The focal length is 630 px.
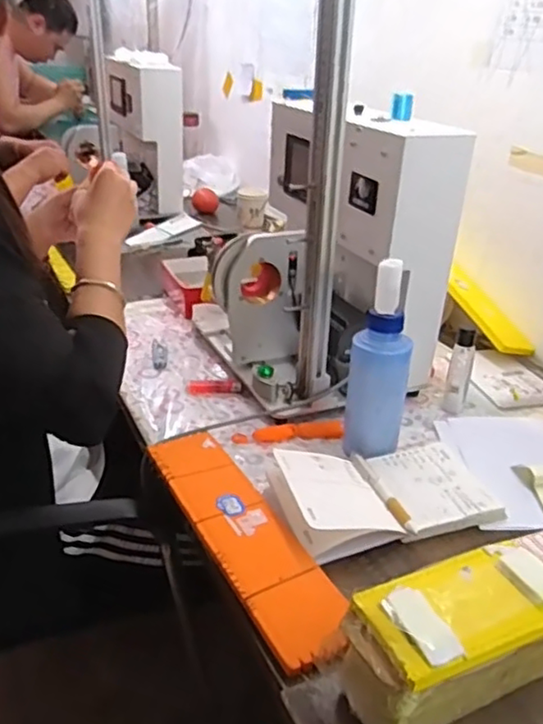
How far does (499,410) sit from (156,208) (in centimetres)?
104.0

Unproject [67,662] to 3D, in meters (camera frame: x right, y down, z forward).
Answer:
(-0.354, 0.521, 1.053)

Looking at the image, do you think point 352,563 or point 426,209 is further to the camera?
point 426,209

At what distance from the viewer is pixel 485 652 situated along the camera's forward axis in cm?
40.1

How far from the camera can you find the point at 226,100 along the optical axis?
1.833 m

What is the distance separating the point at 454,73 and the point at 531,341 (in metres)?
0.436

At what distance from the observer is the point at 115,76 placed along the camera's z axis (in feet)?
5.128

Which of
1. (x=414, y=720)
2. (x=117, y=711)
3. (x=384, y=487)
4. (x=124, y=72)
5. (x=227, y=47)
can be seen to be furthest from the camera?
(x=227, y=47)

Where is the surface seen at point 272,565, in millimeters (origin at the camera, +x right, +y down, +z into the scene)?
(1, 189, 570)

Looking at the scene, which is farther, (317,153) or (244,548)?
(317,153)

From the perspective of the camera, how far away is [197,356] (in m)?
0.966

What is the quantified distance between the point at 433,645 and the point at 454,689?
0.038 m

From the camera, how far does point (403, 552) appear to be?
0.611 m

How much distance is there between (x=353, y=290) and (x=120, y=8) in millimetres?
1912

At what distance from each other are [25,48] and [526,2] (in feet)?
6.432

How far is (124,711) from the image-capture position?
1022 mm

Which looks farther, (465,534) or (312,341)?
(312,341)

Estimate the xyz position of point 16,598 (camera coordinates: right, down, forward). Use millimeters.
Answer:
(-308, 287, 743)

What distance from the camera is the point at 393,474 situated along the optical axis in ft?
2.276

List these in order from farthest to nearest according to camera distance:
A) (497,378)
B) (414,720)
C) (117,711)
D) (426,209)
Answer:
1. (117,711)
2. (497,378)
3. (426,209)
4. (414,720)

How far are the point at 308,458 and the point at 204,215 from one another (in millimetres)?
1134

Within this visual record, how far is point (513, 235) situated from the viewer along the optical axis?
983mm

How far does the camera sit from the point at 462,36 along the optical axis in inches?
40.40
